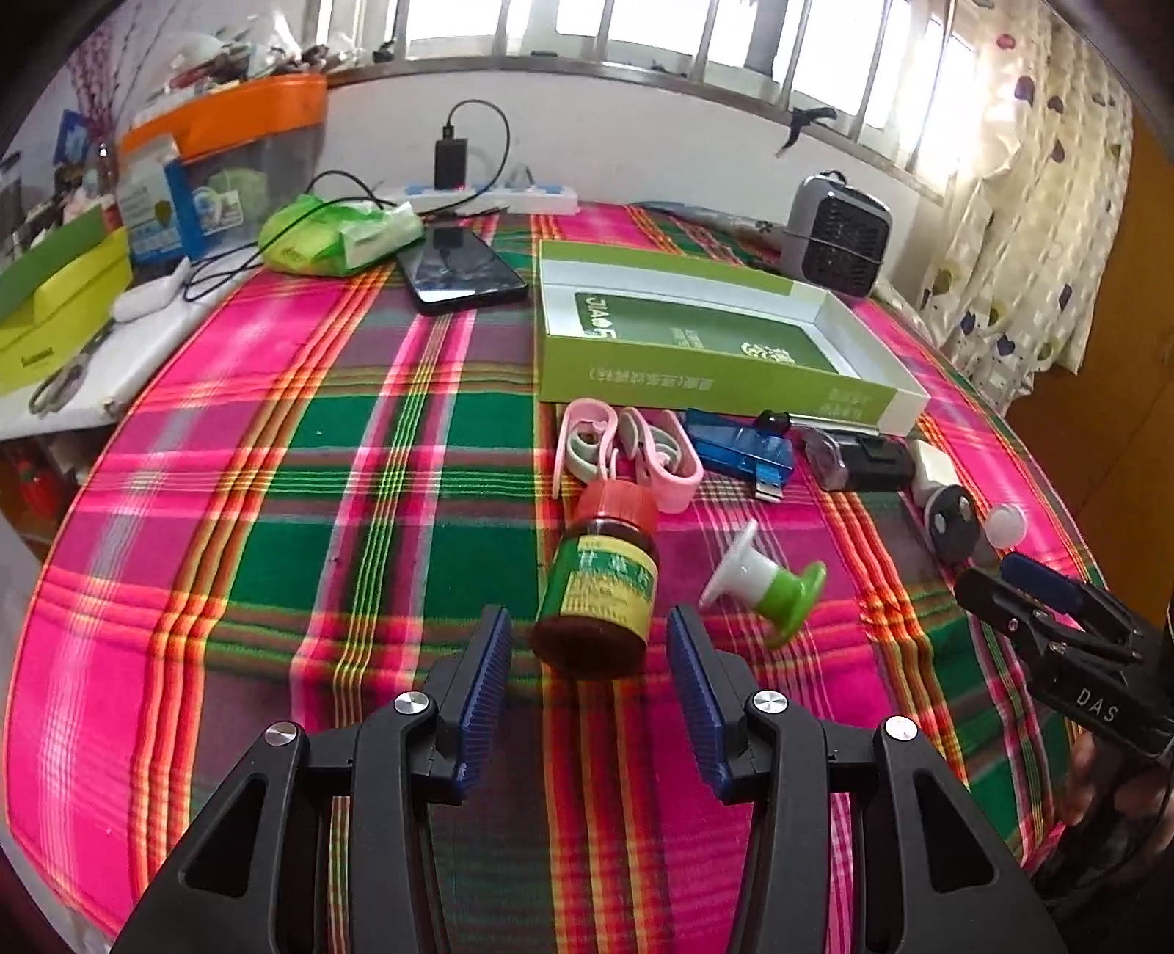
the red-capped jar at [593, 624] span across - 3 centimeters
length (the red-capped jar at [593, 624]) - 6 centimeters
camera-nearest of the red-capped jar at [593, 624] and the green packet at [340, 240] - the red-capped jar
